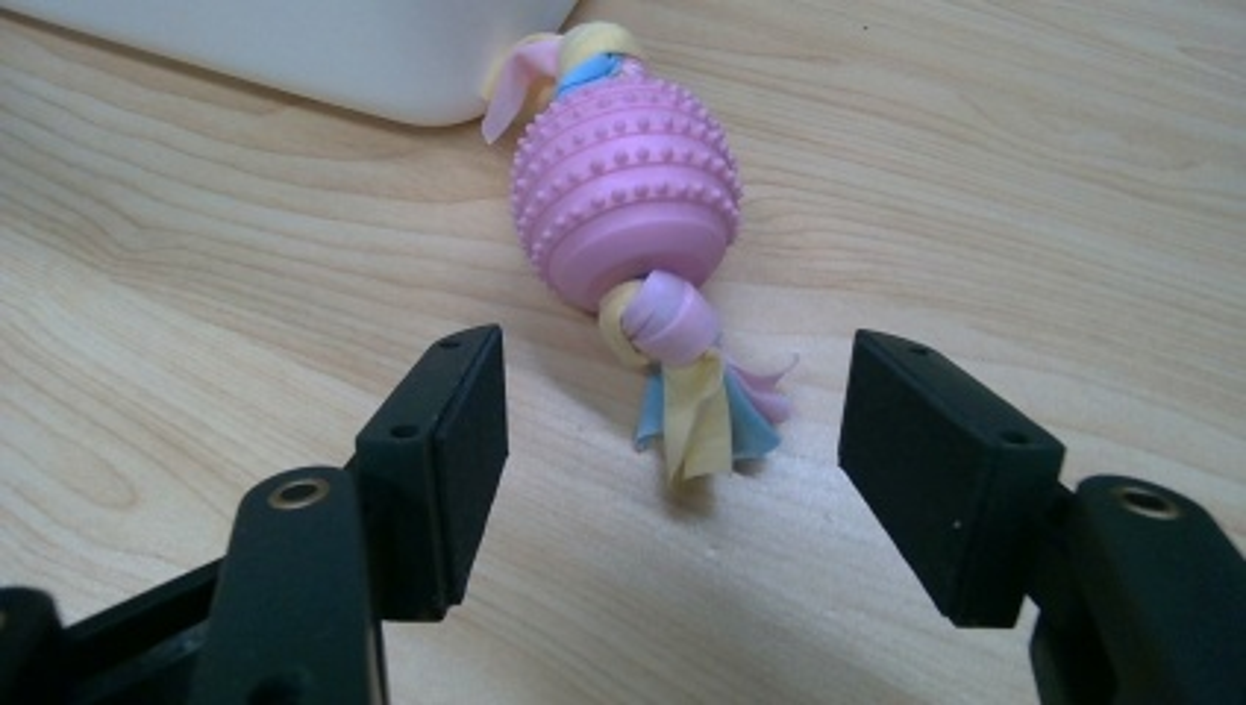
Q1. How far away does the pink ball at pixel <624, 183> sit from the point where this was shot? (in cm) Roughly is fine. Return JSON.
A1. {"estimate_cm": 13}

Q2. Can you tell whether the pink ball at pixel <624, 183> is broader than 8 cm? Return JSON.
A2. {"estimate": false}

